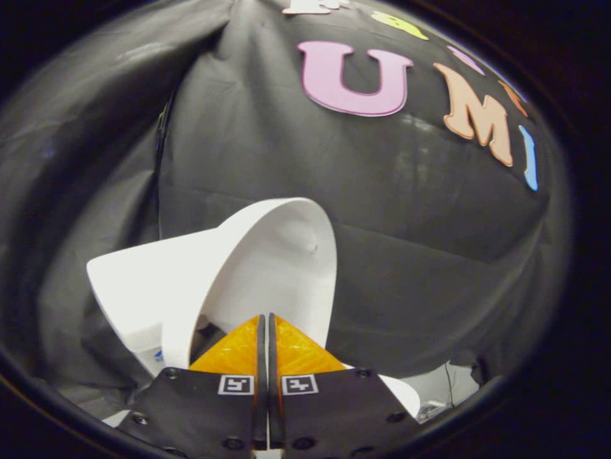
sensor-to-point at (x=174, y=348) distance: 8 cm
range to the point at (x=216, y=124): 45 cm
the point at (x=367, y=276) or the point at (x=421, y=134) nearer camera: the point at (x=421, y=134)
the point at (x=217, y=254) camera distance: 12 cm
